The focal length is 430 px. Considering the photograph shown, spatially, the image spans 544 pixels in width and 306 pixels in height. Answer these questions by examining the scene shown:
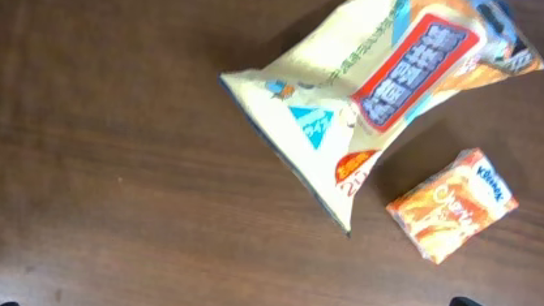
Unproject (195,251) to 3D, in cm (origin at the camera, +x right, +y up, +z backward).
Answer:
(-6.1, -7.9, -33.0)

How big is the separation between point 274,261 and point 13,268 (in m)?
0.21

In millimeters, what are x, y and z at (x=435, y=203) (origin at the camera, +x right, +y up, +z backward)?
(115, -37, -309)

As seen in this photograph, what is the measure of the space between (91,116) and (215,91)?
9.9 centimetres

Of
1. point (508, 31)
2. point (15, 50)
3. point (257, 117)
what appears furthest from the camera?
point (15, 50)

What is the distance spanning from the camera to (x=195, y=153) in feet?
1.08

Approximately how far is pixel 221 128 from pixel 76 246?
15.0cm

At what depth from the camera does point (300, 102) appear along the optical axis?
0.901 feet

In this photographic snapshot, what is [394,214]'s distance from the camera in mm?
323

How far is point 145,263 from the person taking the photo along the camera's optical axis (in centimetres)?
32.7

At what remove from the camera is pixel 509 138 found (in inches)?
13.52

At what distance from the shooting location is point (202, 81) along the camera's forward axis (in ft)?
1.08

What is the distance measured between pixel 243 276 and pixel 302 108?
146mm

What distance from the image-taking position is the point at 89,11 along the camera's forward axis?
32.4cm

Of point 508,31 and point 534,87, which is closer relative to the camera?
point 508,31

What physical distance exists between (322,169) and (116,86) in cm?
17.5

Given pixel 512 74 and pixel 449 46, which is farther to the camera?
pixel 512 74

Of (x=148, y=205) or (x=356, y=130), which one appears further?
(x=148, y=205)

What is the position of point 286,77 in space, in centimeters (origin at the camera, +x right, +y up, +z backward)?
(0.9, 5.2, -29.6)

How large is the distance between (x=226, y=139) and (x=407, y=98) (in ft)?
0.44

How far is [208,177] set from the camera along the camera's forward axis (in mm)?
330

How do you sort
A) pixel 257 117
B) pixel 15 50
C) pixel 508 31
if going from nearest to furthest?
pixel 257 117 < pixel 508 31 < pixel 15 50

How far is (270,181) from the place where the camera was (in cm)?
33.3
